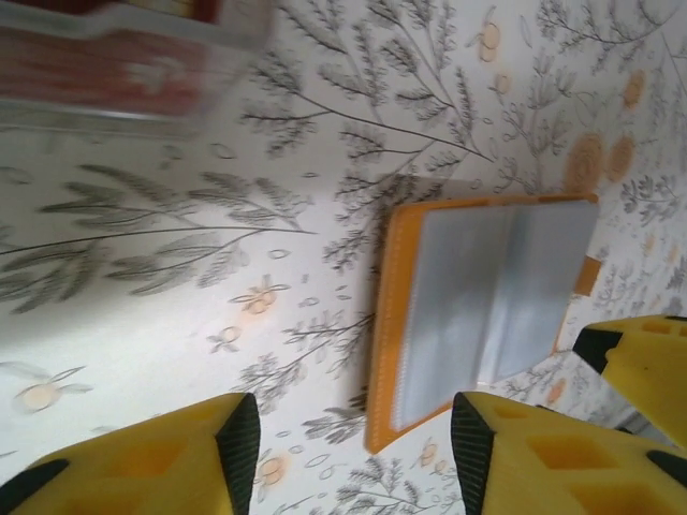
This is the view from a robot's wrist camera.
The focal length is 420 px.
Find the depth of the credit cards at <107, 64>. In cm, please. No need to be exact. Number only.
8
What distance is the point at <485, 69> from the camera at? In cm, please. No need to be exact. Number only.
16
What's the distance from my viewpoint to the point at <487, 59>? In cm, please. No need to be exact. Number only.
16
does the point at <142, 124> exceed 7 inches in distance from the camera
nope
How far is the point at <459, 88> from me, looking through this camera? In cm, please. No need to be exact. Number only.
16
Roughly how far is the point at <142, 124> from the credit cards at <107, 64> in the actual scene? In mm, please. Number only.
24
